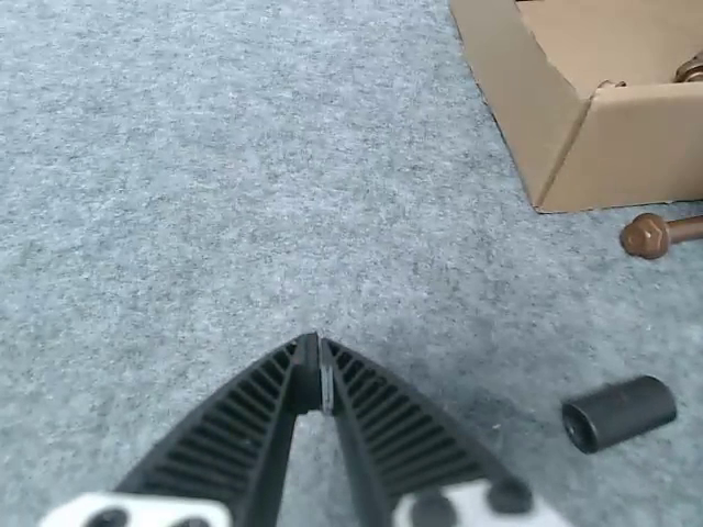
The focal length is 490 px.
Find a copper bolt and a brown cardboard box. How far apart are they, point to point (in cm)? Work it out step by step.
Copper bolt: pixel (650, 235), depth ≈ 21.6 cm
Brown cardboard box: pixel (591, 147), depth ≈ 20.6 cm
Gap across the image ≈ 4.7 cm
Depth gap = 21.6 − 20.6 = 1.0 cm
Straight-line distance = √(gap across the image² + depth gap²) = √(4.7² + 1.0²) = 4.8 cm
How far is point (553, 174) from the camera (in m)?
0.22
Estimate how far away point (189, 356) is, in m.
0.20
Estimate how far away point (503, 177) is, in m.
0.25
